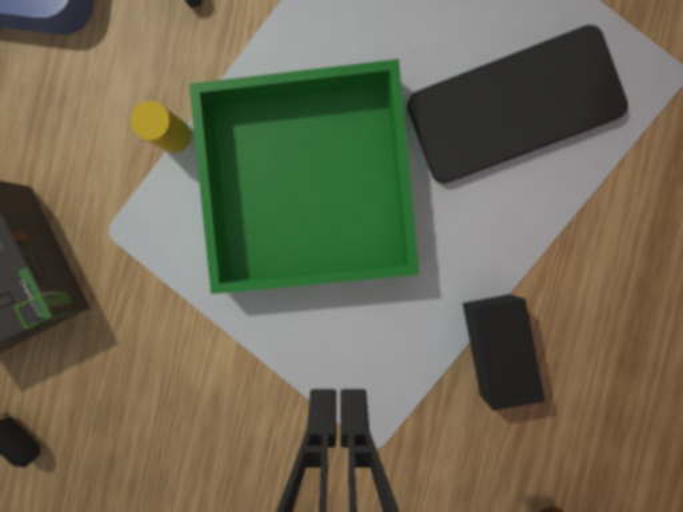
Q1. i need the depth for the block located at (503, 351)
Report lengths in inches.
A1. about 10.2 in

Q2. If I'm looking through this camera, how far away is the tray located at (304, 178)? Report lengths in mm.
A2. about 286 mm

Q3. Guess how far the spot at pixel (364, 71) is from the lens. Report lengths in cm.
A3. about 25.8 cm

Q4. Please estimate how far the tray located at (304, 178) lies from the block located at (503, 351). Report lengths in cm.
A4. about 20.5 cm

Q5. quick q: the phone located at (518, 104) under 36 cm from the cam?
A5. yes

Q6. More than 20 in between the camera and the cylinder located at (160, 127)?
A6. no

